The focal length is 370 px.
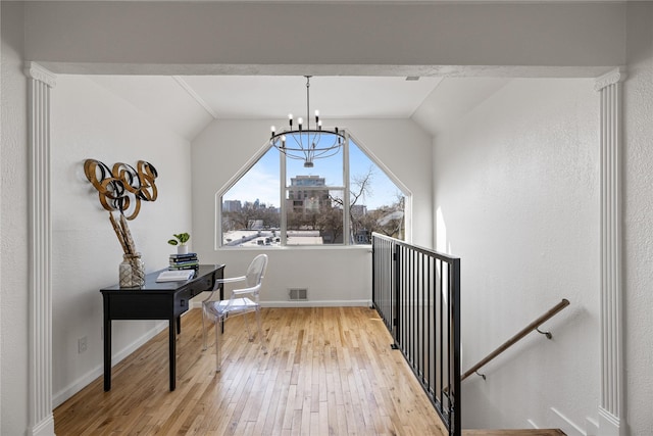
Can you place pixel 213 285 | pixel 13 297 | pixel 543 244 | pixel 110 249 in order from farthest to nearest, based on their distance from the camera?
1. pixel 213 285
2. pixel 110 249
3. pixel 543 244
4. pixel 13 297

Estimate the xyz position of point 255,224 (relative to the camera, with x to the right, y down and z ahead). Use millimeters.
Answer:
(-1036, 89, 5379)

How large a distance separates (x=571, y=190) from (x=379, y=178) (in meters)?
3.16

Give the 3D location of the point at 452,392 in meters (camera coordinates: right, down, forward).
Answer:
(0.70, 0.98, 2.06)

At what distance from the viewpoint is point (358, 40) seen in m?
1.92

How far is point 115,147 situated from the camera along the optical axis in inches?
131

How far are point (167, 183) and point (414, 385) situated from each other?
347 centimetres

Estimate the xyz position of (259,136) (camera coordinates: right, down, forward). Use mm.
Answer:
(-934, -1141, 5148)

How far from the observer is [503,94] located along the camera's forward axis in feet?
10.6

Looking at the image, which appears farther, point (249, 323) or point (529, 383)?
point (249, 323)

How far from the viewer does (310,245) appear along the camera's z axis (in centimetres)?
536

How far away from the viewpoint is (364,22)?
1.92m

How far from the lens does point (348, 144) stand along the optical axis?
5.34 m

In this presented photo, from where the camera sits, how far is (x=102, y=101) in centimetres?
313

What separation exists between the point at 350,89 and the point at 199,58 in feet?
7.99

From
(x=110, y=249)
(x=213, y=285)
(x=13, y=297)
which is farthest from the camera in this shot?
(x=213, y=285)

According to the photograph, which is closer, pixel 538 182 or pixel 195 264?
pixel 538 182

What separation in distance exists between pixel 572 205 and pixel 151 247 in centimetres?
382

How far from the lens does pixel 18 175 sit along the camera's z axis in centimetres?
184

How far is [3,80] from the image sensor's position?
1.74 m

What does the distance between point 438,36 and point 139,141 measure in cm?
308

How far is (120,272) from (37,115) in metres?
1.38
